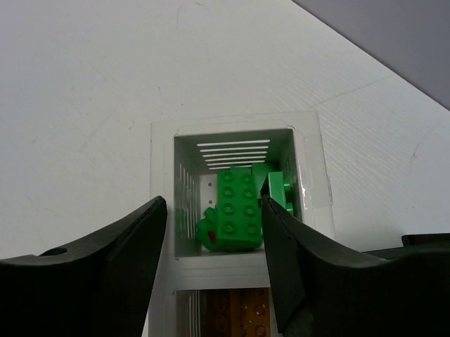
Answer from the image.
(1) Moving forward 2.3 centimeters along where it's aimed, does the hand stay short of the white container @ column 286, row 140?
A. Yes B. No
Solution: A
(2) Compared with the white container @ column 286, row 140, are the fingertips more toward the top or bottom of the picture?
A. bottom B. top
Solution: A
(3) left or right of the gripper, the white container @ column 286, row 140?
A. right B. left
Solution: A
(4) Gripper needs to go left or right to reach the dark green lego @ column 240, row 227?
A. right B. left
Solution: A
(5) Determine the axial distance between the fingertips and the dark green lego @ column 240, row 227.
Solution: 8 millimeters.
